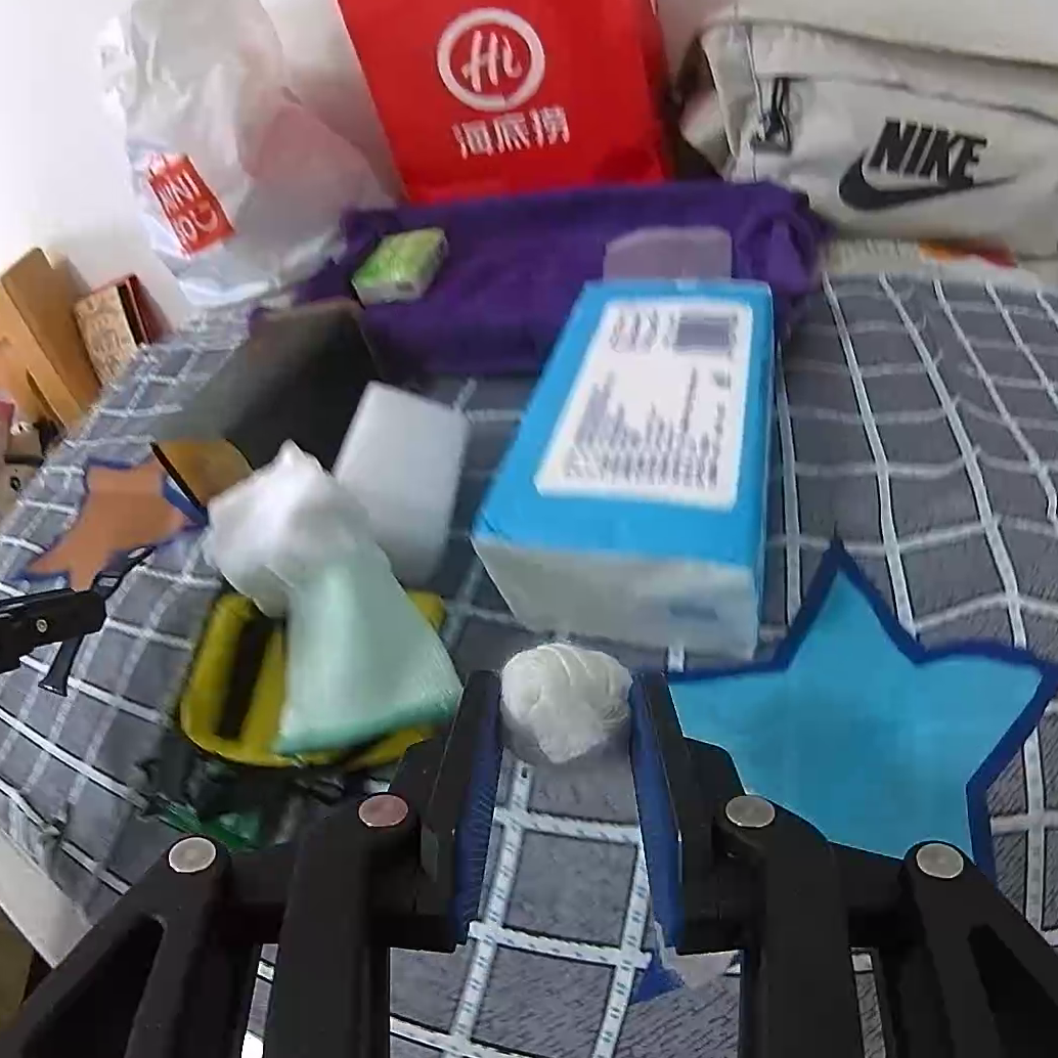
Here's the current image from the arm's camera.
**Which way, rightward or leftward in the camera's view, must the blue star be slid to knock into the tissue pack?**
Leftward.

**Sweeping your eyes across this photo in one direction, from which side, left or right, should you start so that the tissue pack is seen before the blue star?**
Left.

